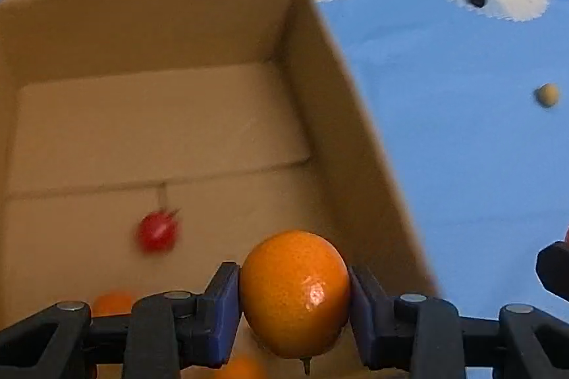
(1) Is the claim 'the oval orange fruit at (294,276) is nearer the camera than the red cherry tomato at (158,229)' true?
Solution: yes
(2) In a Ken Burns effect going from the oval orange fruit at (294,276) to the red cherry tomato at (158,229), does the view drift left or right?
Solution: left
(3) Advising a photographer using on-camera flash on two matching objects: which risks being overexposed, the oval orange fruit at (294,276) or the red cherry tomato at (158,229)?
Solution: the oval orange fruit
